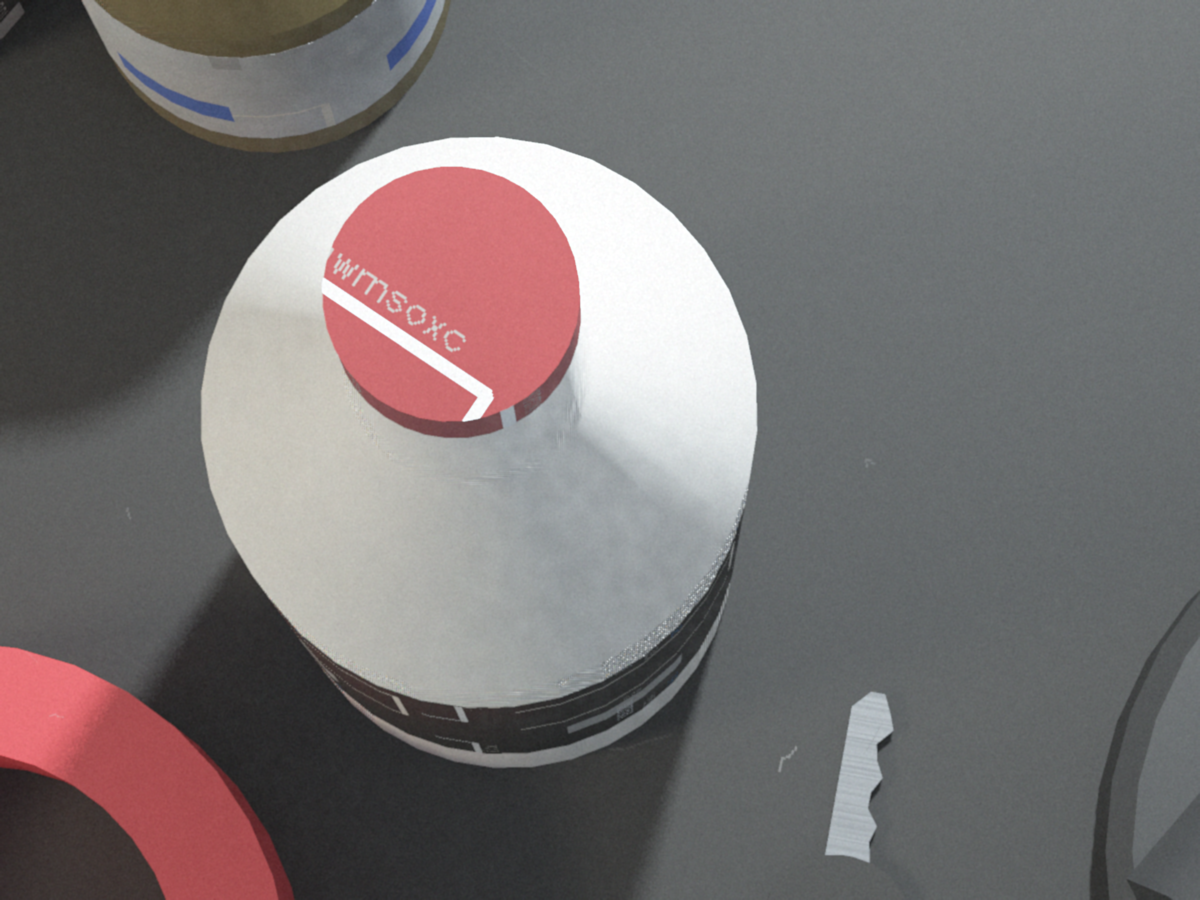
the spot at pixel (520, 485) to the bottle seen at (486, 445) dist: 35 mm.
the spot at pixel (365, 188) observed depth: 756 mm.
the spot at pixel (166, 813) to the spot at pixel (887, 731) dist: 127 mm.
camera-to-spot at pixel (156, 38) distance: 866 mm.
